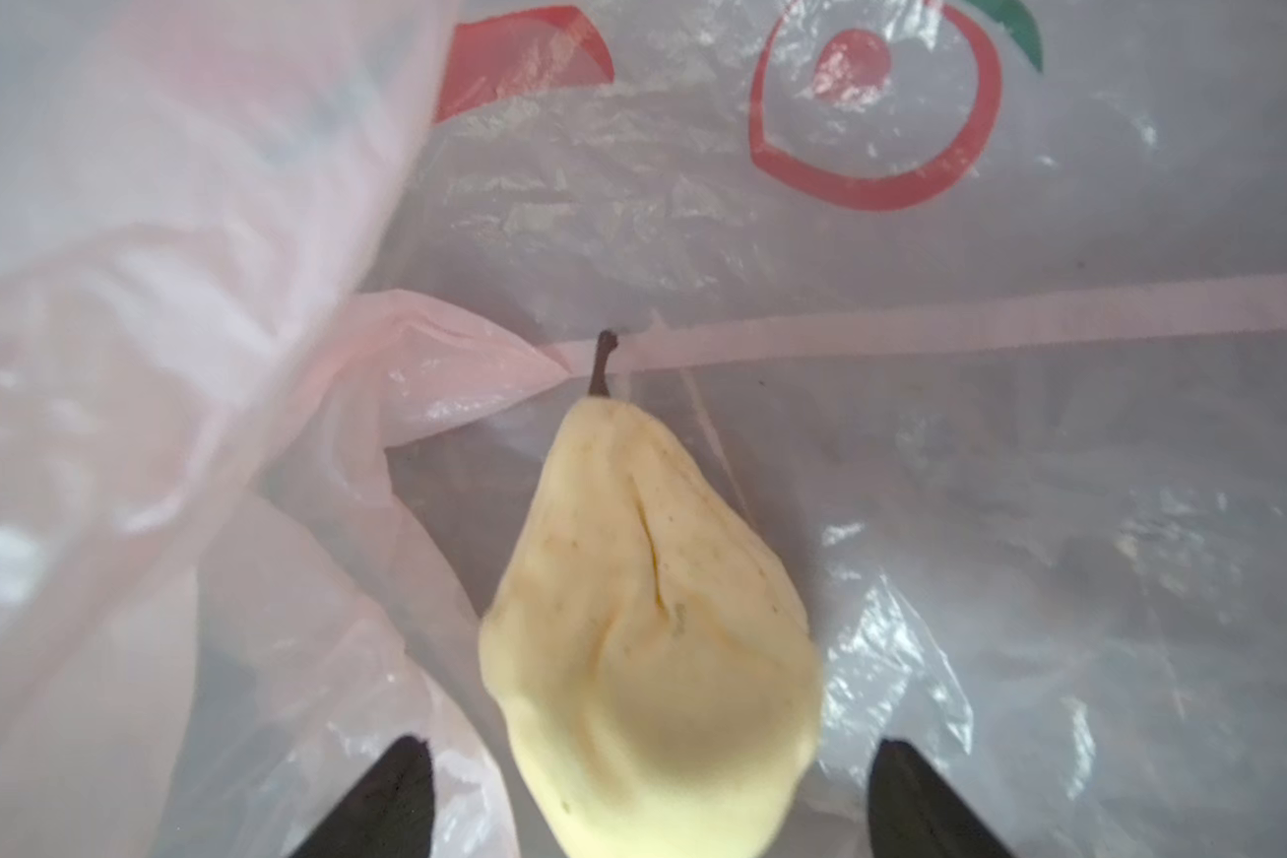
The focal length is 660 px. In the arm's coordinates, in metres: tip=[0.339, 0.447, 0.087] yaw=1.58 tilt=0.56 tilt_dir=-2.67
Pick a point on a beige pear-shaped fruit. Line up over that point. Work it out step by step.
Beige pear-shaped fruit: at (646, 769)
Where the gripper would land: (714, 676)
Gap right in the image ≈ -0.011 m
Gap up in the image ≈ -0.015 m
Image right, in the arm's axes = (cos(yaw), sin(yaw)) = (cos(1.58), sin(1.58)) = (-0.009, 1.000)
Image up, in the arm's axes = (-sin(yaw), cos(yaw)) = (-1.000, -0.009)
Move = gap right · image right + gap up · image up = -0.011 · (-0.009, 1.000) + (-0.015) · (-1.000, -0.009) = (0.015, -0.011) m
New position = tip + move = (0.339, 0.447) + (0.015, -0.011) = (0.354, 0.436) m
Length of the move = √(0.015² + (-0.011)²) = 0.019 m
Lined up before moving (within 0.02 m)? 0.019 < 0.02, so yes
